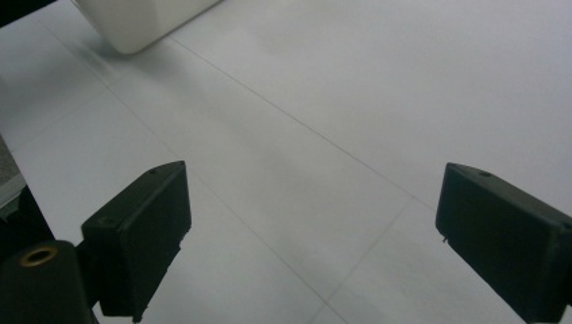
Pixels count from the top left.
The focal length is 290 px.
Is the white bin @ 142,23 farther from the camera than point 286,311?
1: No
2: Yes
Answer: 2
What's the range from the camera to point 217,212?
1: 219 millimeters
2: 782 millimeters
3: 414 millimeters
4: 116 millimeters
Answer: 1
Is the separation between point 437,294 and the camera under 100 millimeters?
1: No
2: Yes
Answer: 1
what is distance between point 286,311 and point 437,294
1: 313 millimeters
2: 90 millimeters
3: 168 millimeters
4: 585 millimeters
Answer: 2
Which object lies further away from the lens, point 172,172 or point 416,191?
1: point 172,172
2: point 416,191
Answer: 2
what depth is point 517,231 at
1: 7 millimeters
2: 69 millimeters
3: 33 millimeters
4: 15 millimeters
Answer: 2
